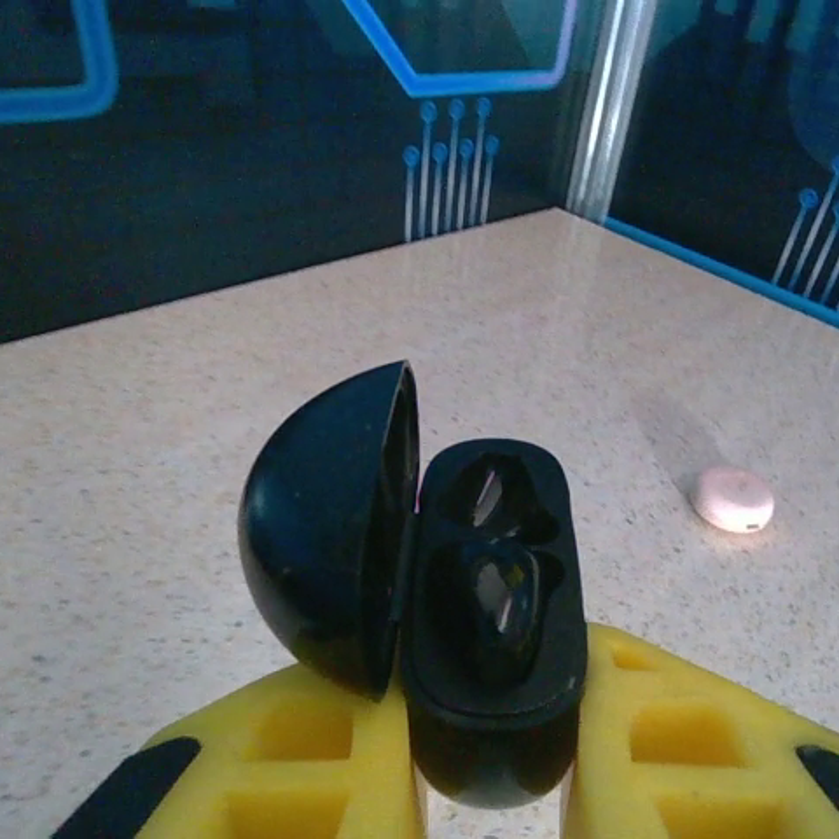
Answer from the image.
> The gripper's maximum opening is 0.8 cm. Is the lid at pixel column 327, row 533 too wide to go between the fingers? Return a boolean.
True
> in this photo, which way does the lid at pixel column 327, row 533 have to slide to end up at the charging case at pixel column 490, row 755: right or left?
Right.
